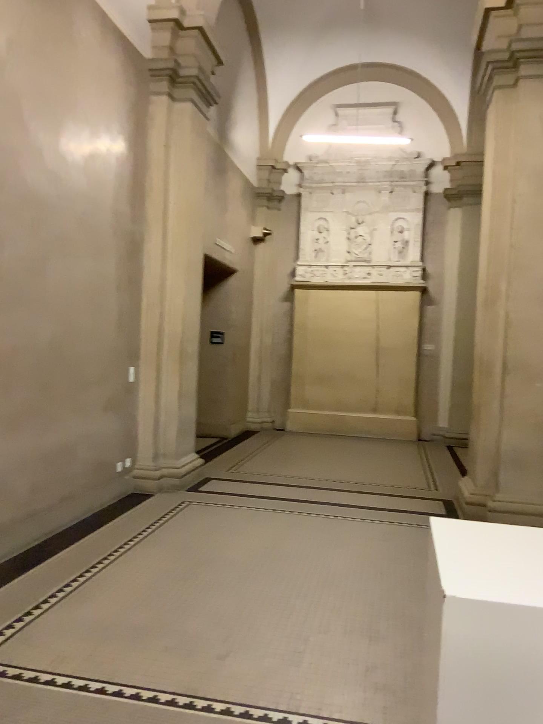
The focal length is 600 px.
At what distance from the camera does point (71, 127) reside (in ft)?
15.3

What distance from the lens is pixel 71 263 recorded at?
4.68 metres

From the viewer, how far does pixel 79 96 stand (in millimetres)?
4812

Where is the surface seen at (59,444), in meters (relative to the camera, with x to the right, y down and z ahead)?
(-1.63, 0.64, 4.59)

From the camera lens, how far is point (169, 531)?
182 inches

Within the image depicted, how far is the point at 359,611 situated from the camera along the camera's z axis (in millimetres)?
3367

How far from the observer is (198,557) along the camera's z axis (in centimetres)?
412

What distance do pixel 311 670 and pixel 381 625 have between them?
2.01ft

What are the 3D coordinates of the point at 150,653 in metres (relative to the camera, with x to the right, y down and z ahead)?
(-0.58, 1.39, 2.85)

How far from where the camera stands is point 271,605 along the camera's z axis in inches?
134

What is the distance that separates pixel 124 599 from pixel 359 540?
1906 mm

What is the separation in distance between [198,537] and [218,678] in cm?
190

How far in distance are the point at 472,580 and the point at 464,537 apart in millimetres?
299

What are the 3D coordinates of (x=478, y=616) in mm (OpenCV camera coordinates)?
(429, 536, 1255)

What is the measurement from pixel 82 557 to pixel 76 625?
983 mm

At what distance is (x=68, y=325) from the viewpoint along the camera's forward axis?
4.66 meters

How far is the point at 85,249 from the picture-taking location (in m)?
4.92
